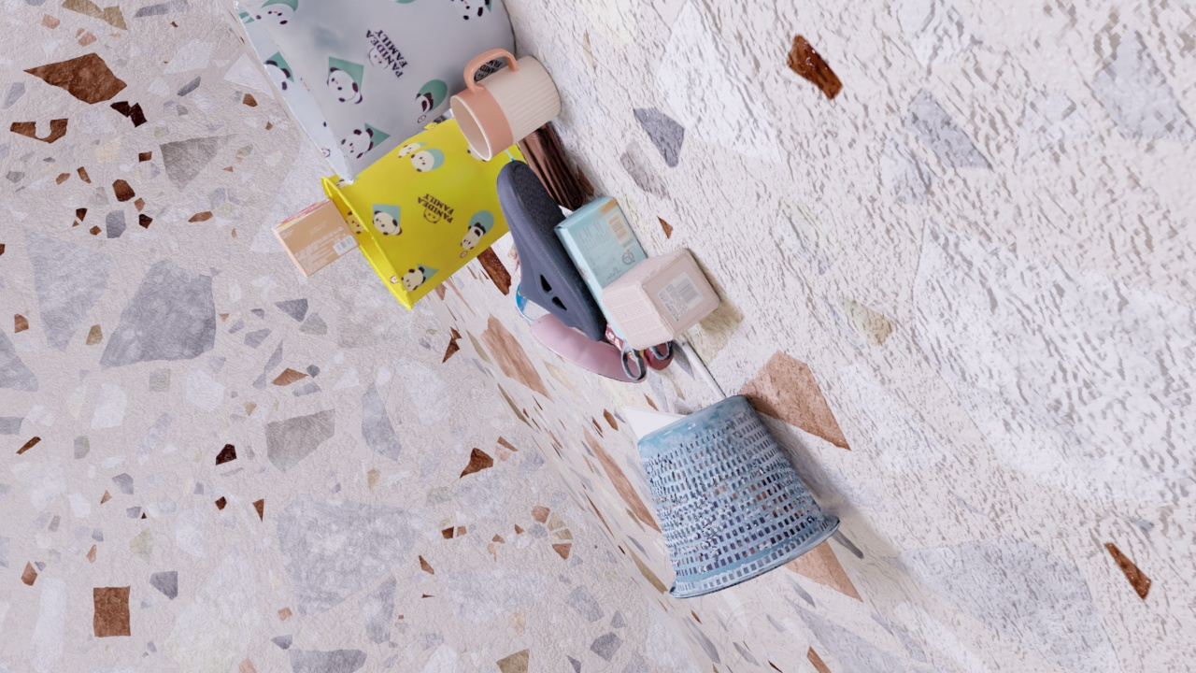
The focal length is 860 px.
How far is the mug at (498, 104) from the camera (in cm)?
100.4
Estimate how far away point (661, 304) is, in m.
0.952
